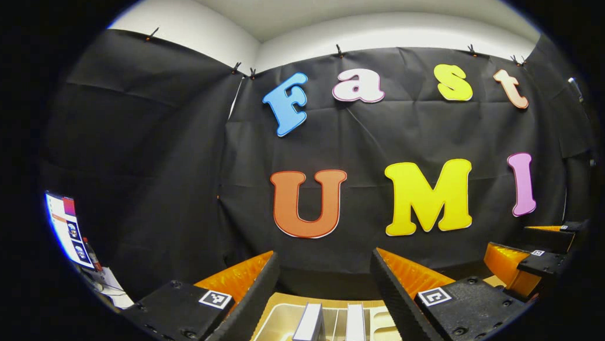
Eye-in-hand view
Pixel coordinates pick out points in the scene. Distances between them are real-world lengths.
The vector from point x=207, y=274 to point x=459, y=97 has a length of 136 cm.
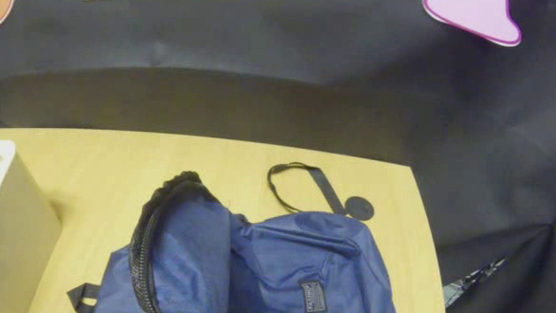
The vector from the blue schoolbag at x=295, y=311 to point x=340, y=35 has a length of 43 cm.
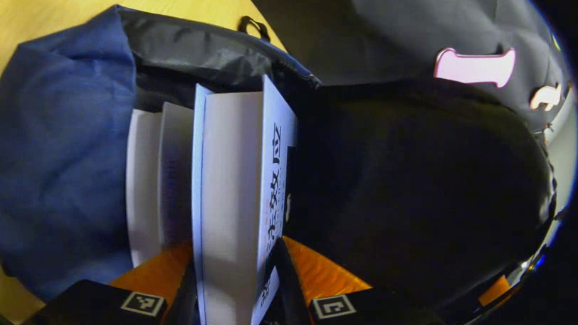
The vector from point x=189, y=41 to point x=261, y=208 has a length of 14 cm.
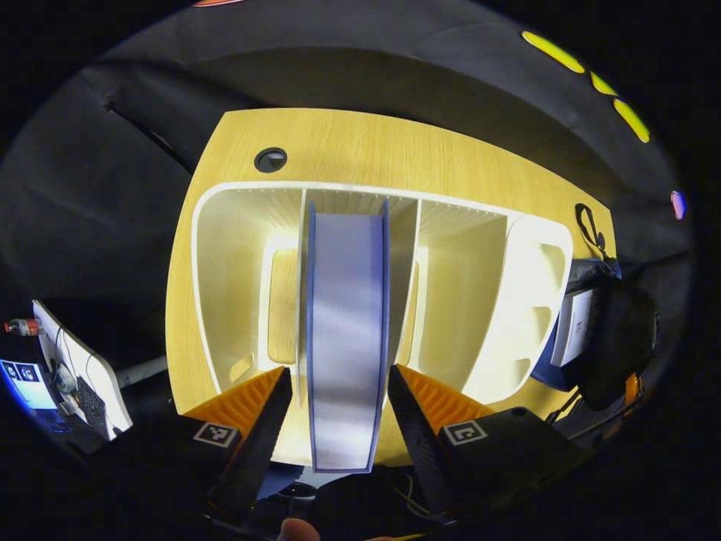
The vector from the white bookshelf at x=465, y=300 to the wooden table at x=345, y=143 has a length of 32 cm.
